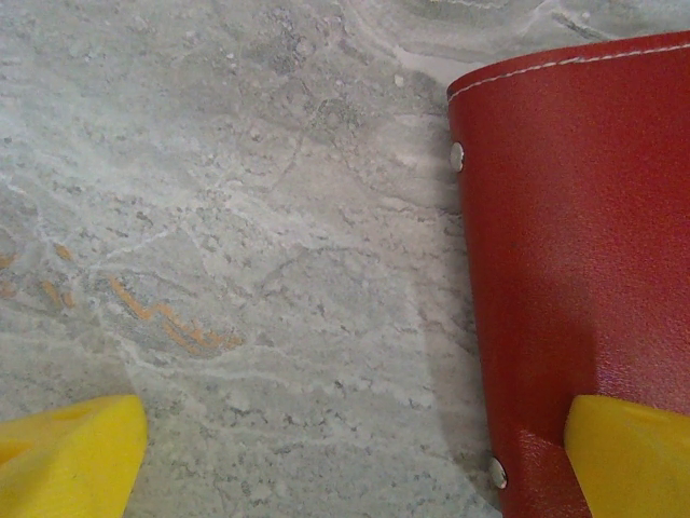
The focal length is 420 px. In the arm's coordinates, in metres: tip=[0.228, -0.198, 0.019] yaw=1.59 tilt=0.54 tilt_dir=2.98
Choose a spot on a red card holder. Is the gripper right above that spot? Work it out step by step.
Red card holder: pixel (574, 135)
Going straight down, the gripper lands at: (353, 410)
Error right in the image ≈ 0.043 m
Error up in the image ≈ 0.059 m
Image right, in the arm's axes = (cos(yaw), sin(yaw)) = (cos(1.59), sin(1.59)) = (-0.019, 1.000)
Image up, in the arm's axes = (-sin(yaw), cos(yaw)) = (-1.000, -0.019)
Move = error right · image right + error up · image up = 0.043 · (-0.019, 1.000) + 0.059 · (-1.000, -0.019) = (-0.060, 0.042) m
Goal = tip + move = (0.228, -0.198) + (-0.060, 0.042) = (0.168, -0.156) m
Length of the move = √((-0.060)² + 0.042²) = 0.073 m
Lined up (within 0.02 m)? 0.073 ≥ 0.02, so no
